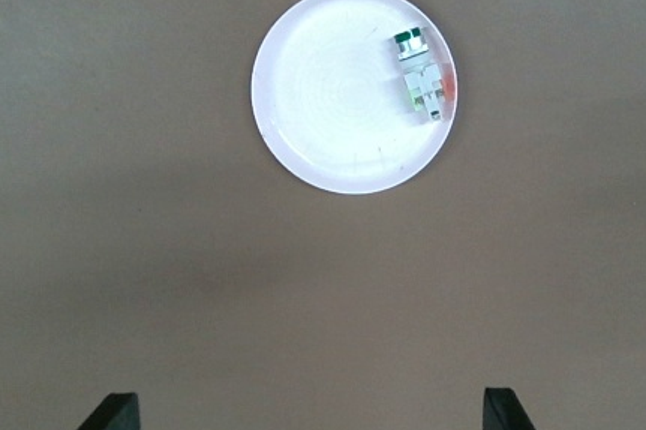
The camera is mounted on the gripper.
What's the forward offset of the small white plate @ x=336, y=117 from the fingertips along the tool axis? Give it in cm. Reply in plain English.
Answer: Depth-wise, along the approach, the small white plate @ x=336, y=117 lies in front of the fingers by 38.6 centimetres.
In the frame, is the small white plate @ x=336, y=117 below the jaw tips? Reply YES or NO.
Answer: NO.
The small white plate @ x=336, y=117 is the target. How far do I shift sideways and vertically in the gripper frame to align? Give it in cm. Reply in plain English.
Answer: In the gripper's frame, pointing the fingers straight at the small white plate @ x=336, y=117 calls for a shift of 0.5 centimetres to the left and 9.0 centimetres up.
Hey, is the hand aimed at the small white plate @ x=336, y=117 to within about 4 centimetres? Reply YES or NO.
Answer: NO
